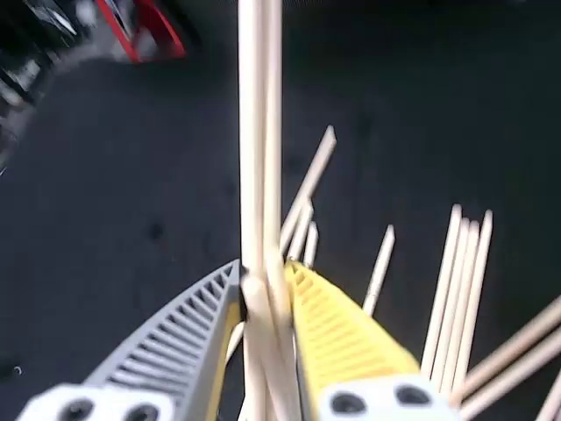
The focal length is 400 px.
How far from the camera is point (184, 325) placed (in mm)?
98

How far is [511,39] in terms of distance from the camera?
0.314 metres

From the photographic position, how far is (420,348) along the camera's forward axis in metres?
0.229

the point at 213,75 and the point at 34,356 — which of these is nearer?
the point at 34,356

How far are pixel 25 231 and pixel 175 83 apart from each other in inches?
7.74

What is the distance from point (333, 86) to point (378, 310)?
0.192 metres

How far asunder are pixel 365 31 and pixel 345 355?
339mm

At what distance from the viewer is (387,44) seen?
346 mm

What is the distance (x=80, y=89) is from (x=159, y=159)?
161 millimetres

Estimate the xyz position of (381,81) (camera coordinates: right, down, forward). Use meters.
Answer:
(0.093, -0.103, 0.330)

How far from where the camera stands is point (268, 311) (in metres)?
0.124

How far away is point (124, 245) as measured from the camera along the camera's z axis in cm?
32.5

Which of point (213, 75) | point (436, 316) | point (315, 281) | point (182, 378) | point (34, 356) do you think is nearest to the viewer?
point (182, 378)

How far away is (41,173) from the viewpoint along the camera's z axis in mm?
394

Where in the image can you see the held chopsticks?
[259, 132]

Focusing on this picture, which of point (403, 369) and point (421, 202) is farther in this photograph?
point (421, 202)

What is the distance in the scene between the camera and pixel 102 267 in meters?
0.321

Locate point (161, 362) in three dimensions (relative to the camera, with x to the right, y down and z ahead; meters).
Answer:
(-0.023, 0.033, 0.085)
